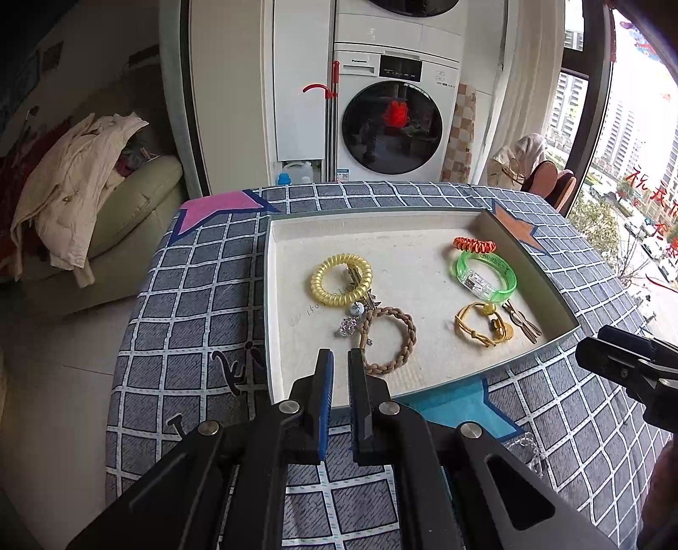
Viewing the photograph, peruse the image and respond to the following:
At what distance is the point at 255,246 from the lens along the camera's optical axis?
29.8 centimetres

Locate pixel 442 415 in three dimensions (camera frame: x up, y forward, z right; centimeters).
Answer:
(-10.4, 16.3, 7.8)

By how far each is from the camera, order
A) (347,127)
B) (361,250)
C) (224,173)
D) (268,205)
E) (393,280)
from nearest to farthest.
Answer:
(393,280) < (361,250) < (268,205) < (224,173) < (347,127)

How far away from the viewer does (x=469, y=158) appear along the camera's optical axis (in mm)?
1250

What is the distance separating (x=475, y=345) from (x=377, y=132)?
1162 millimetres

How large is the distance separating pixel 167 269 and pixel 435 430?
317 mm

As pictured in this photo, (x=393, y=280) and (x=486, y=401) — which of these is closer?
(x=486, y=401)

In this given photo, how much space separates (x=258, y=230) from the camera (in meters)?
0.322

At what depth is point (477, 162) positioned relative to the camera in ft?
4.320

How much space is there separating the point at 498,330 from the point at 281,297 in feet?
0.684

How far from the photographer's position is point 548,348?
0.582ft

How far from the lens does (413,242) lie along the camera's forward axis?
0.304 m

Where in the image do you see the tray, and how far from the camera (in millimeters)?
[523, 274], 260 millimeters

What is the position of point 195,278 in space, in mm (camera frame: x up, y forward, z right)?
(-2, 263, -161)

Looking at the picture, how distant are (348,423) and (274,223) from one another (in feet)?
0.712

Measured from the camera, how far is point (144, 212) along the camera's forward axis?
61.7cm

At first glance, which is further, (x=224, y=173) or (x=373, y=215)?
(x=224, y=173)

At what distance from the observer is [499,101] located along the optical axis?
3.590 feet
